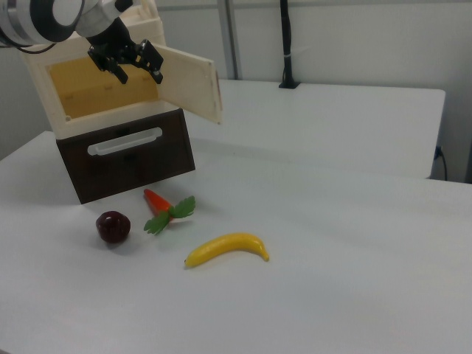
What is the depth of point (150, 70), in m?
0.916
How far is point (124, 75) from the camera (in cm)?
98.8
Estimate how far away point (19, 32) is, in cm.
70.1
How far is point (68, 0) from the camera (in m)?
0.703
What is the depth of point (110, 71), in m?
0.957
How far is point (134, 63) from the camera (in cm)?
89.9
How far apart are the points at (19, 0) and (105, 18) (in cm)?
15.7
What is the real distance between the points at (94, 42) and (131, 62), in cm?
8.5
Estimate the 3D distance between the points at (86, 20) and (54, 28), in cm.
10.3
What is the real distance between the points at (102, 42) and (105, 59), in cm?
12.5
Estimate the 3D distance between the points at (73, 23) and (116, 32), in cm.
12.9
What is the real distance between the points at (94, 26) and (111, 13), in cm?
3.9
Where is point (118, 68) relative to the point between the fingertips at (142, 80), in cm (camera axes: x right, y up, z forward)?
-5.1, 2.3, -0.9
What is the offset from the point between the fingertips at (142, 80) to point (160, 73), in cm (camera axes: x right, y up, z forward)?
4.5, 0.6, -3.8
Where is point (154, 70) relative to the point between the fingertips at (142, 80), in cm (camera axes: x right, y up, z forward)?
3.6, 0.8, -5.6
